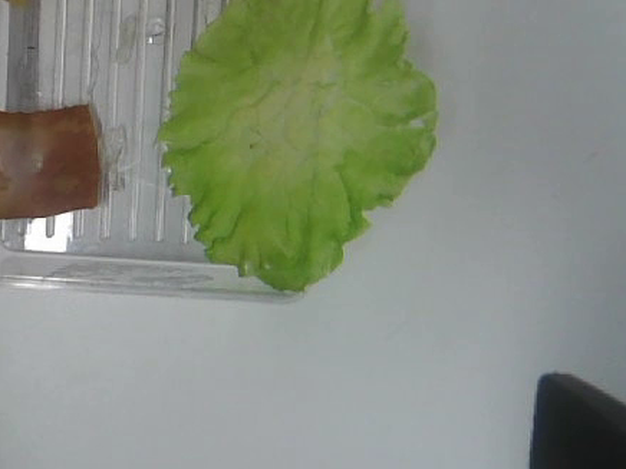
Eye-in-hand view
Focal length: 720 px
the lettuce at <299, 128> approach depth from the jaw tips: 14 centimetres
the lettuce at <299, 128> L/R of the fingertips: Right
